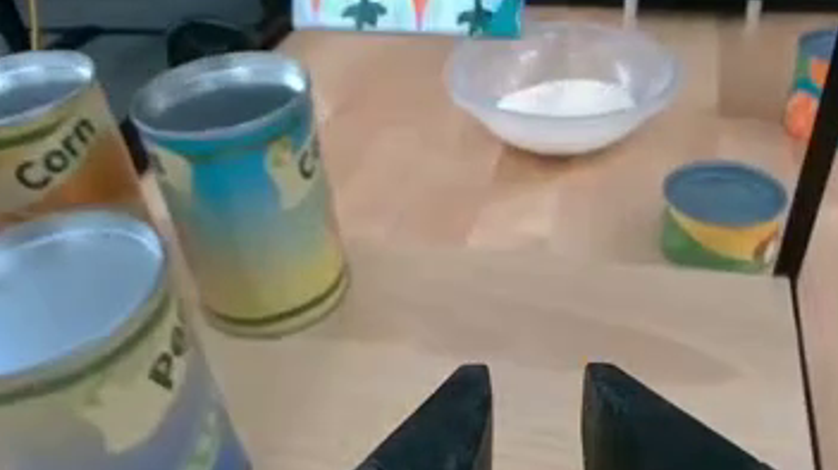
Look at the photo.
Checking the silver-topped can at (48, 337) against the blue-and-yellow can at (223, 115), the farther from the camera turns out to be the blue-and-yellow can.
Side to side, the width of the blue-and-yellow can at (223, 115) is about 0.059 m.
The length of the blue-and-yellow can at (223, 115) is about 0.115 m.
